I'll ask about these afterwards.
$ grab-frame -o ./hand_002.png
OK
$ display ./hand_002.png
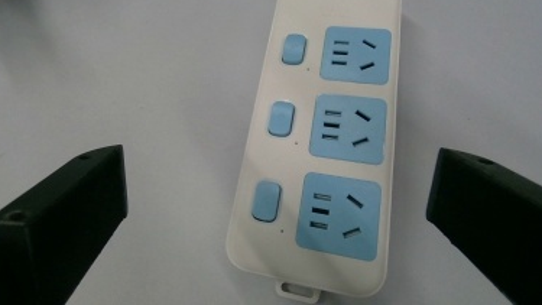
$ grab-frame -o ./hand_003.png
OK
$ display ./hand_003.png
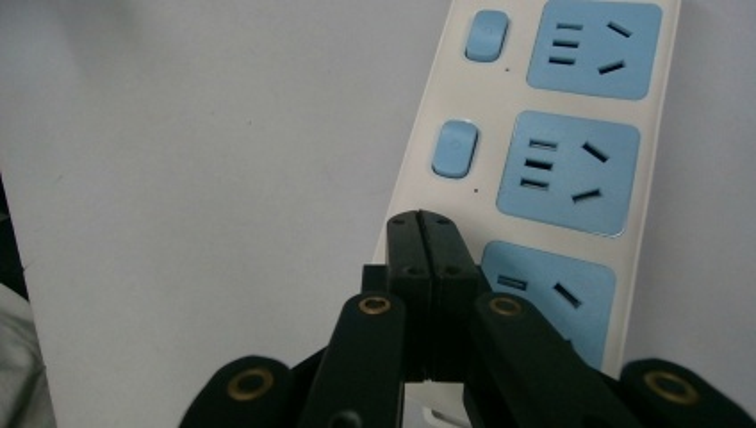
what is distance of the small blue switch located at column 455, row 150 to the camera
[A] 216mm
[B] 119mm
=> [B]
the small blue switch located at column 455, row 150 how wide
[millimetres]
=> 12mm
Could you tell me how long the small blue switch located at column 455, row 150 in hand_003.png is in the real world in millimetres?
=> 18mm
